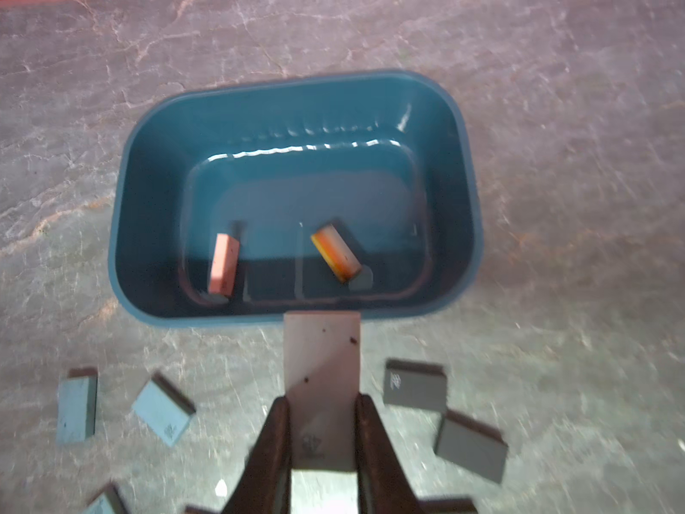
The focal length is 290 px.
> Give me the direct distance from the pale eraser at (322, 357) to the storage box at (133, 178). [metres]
0.208 meters
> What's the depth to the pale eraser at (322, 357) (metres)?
0.092 meters
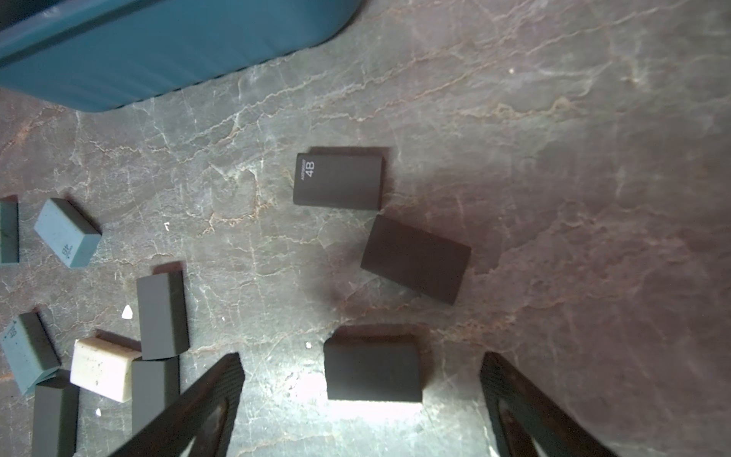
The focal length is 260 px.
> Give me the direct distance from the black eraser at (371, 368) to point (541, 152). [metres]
0.118 meters
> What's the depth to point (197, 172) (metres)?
0.156 meters
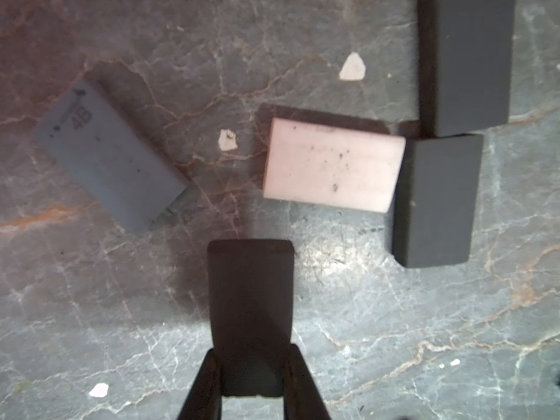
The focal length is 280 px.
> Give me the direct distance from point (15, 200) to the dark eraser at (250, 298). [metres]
0.091 meters
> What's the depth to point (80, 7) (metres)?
0.081 meters
